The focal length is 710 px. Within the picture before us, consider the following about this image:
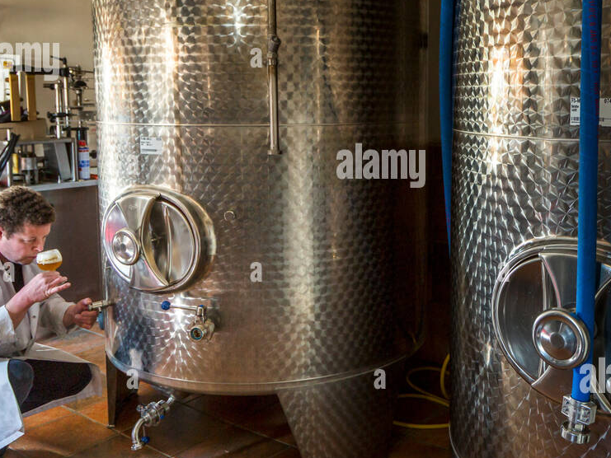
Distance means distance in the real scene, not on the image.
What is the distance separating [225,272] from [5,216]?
3.31 ft

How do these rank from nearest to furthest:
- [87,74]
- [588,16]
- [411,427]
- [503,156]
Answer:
[588,16] < [503,156] < [411,427] < [87,74]

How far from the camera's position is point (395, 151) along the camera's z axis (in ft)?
10.6

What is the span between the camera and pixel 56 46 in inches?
266

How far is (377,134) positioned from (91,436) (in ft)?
6.86

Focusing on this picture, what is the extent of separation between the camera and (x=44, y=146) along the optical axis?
5840 millimetres

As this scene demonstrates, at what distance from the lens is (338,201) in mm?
3068

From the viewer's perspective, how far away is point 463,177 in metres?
2.19

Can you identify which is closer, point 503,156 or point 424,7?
point 503,156

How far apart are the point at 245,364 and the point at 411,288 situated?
881 millimetres

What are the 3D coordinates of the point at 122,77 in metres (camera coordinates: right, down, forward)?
(-0.79, -0.66, 3.17)

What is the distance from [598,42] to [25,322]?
2.90m

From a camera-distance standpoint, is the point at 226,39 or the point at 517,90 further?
the point at 226,39

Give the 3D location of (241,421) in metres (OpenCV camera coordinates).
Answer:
(-0.33, 1.02, 3.87)

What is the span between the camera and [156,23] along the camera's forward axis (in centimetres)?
300

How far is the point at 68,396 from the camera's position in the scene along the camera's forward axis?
142 inches

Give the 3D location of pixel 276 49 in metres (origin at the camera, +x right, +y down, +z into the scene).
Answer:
(-0.11, -0.73, 2.86)

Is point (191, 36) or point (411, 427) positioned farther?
point (411, 427)

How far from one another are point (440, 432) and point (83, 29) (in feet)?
17.3

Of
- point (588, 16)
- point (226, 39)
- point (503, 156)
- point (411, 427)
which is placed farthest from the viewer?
point (411, 427)

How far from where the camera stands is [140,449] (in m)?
3.55

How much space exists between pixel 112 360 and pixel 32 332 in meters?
0.39

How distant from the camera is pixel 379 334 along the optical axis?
10.7 ft
